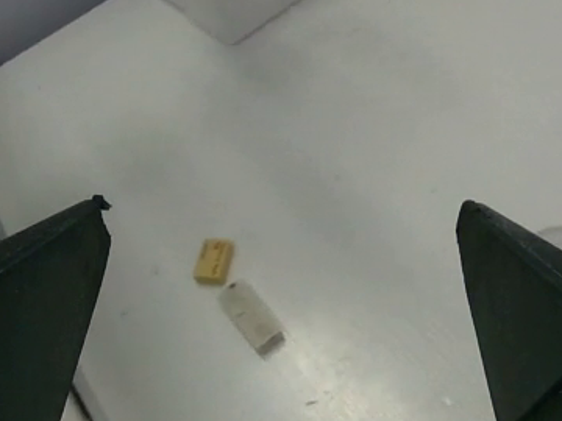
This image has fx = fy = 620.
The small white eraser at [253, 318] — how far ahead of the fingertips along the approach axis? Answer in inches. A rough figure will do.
4
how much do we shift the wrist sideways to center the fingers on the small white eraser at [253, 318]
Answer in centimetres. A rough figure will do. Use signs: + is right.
-3
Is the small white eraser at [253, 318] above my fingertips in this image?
no
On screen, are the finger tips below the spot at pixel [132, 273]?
no
